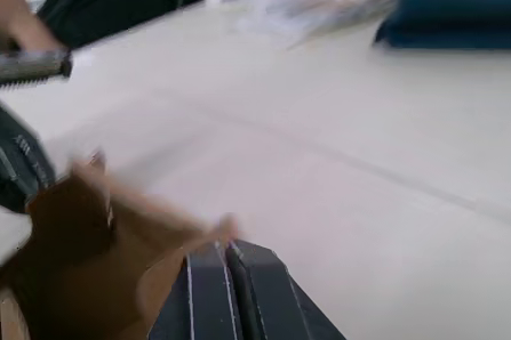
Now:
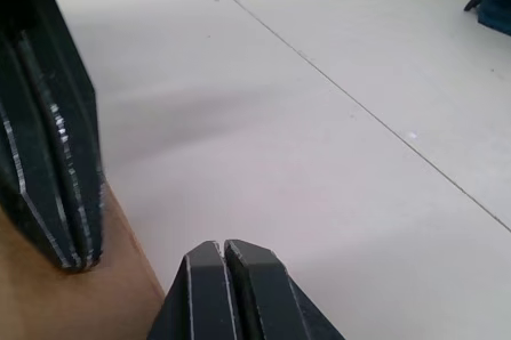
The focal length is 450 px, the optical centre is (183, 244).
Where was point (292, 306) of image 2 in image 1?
on the gripper
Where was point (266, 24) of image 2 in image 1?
[207, 109]
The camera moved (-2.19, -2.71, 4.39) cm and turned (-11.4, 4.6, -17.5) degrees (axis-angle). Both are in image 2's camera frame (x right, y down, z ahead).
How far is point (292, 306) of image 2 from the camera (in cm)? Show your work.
Same point in image 1: it moves with the camera, so can't triangulate
Estimated depth ~ 7.0 cm
